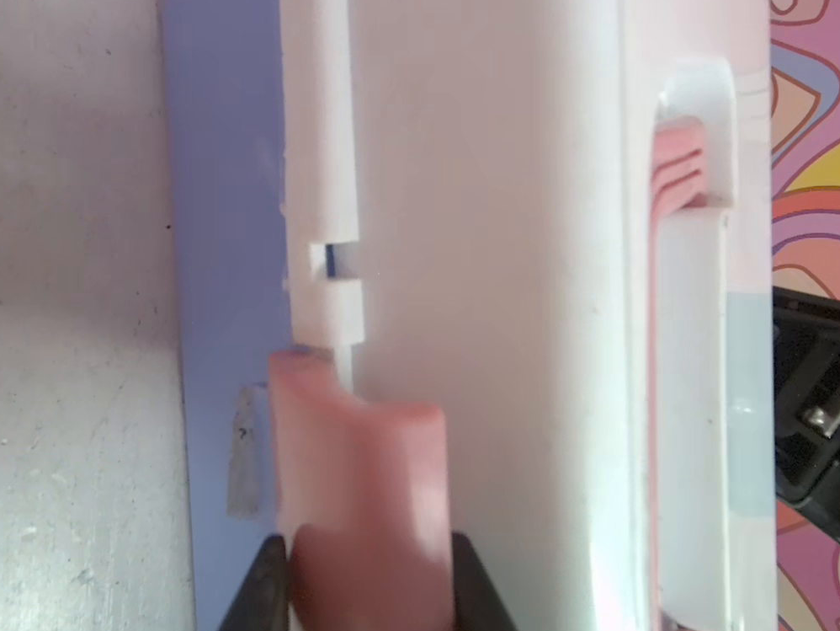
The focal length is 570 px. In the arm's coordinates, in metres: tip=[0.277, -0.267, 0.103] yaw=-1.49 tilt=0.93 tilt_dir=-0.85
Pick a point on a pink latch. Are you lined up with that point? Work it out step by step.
Pink latch: at (358, 453)
Spot straight below the gripper: (111, 454)
Error right in the picture ~ -0.014 m (as if seen from straight overhead; perspective puts the point's pixel right of the landing spot)
Error up in the picture ~ 0.025 m
Picture right, in the arm's axes = (cos(yaw), sin(yaw)) = (cos(-1.49), sin(-1.49)) = (0.081, -0.997)
Picture up, in the arm's axes = (-sin(yaw), cos(yaw)) = (0.997, 0.081)
Move = error right * picture right + error up * picture up = -0.014 * (0.081, -0.997) + 0.025 * (0.997, 0.081) = (0.024, 0.016) m
Goal = tip + move = (0.277, -0.267) + (0.024, 0.016) = (0.301, -0.251) m
Length of the move = sqrt(0.024**2 + 0.016**2) = 0.029 m
Lined up (within 0.02 m)? 0.029 >= 0.02, so no
